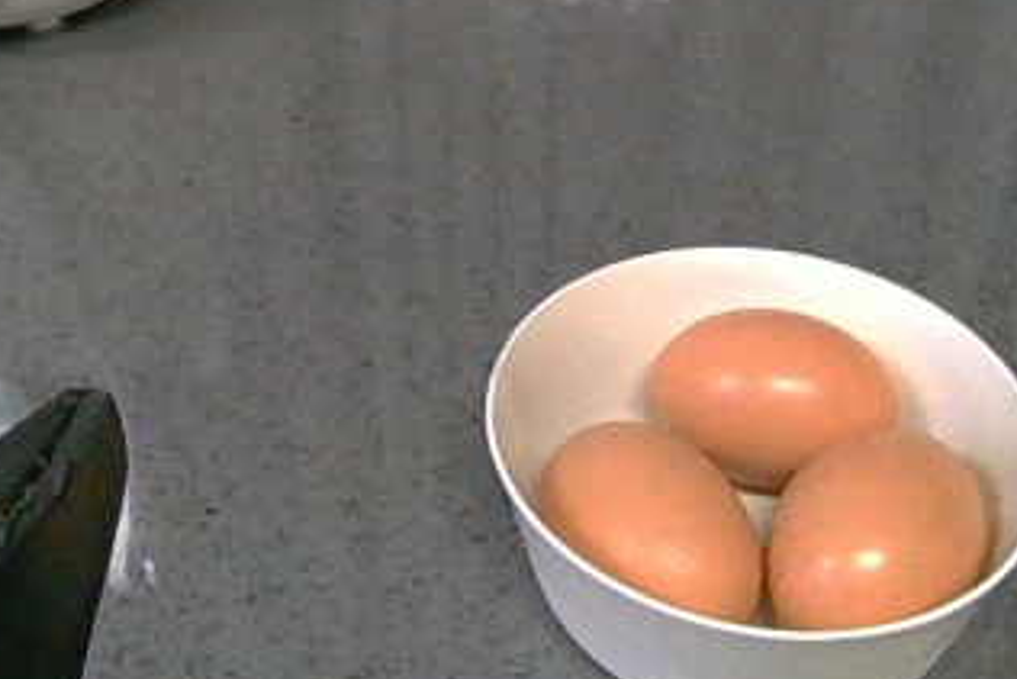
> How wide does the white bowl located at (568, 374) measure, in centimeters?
11.3 cm
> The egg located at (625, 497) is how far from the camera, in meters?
0.257 m
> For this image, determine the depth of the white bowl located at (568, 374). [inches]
11.8 in
